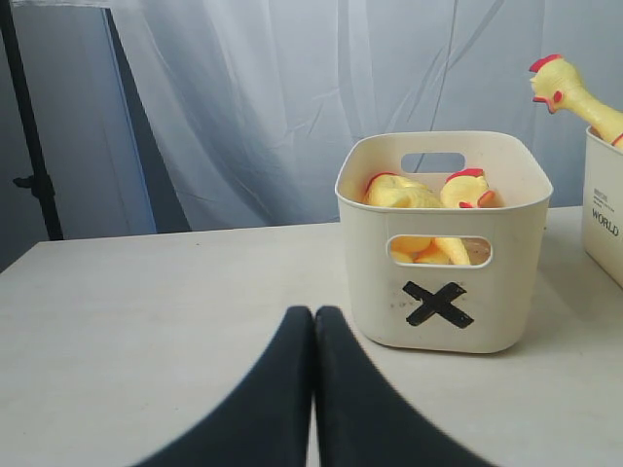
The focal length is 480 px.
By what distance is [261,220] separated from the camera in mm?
1007

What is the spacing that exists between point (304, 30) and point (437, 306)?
2.009 feet

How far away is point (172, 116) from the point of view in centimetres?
95.9

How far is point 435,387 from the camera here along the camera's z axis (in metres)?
0.400

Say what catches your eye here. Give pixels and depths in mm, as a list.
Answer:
- dark stand (29,146): 802 mm

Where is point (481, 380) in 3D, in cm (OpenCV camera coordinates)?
(14.3, 14.1, 40.4)

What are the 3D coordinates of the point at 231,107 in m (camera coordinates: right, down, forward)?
(-0.152, -0.203, 0.930)

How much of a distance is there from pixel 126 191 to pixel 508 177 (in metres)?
0.776

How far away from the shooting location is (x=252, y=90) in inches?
35.71

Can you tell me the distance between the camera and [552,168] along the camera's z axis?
0.881 meters

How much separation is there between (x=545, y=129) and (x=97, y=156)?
855 mm

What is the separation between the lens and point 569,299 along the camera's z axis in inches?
19.62

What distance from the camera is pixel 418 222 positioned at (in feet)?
1.239

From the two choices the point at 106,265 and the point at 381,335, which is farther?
the point at 106,265

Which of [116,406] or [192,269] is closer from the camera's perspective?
[116,406]

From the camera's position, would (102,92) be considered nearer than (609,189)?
No

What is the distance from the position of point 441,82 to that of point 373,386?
850mm

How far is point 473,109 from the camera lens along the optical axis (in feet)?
2.849
